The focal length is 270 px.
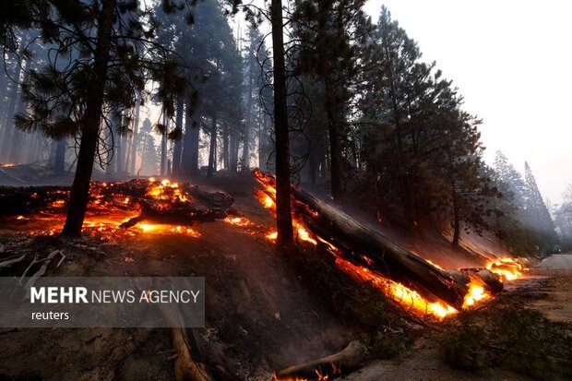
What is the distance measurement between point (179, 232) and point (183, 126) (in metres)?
28.4

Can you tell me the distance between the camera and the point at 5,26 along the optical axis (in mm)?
5246

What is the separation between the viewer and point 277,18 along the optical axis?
802cm

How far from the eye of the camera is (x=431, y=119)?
57.5 ft

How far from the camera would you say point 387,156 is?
17078mm

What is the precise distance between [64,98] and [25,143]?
224 ft

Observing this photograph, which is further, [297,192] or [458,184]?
[458,184]

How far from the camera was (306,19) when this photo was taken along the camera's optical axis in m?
7.97

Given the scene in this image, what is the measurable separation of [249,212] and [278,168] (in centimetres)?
507

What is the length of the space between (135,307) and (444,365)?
186 inches

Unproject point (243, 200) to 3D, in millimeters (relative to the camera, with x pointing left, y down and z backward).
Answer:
(2674, 633, -16750)

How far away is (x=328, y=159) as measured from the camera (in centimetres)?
2430

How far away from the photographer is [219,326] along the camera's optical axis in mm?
4660

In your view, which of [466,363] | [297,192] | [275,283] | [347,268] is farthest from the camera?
[297,192]

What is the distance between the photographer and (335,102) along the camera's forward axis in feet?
39.3

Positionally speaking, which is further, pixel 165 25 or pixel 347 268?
pixel 165 25

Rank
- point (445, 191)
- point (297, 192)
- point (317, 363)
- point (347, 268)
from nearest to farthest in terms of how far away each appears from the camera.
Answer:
point (317, 363)
point (347, 268)
point (297, 192)
point (445, 191)

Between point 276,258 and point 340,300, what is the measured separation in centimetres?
194

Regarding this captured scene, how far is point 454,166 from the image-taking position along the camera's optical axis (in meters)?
18.2

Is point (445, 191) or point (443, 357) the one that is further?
point (445, 191)

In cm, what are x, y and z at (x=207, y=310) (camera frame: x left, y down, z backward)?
(142, 216, -484)

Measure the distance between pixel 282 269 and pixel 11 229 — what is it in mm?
6613

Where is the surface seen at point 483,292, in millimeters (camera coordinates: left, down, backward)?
(-6381, 3302, -8664)
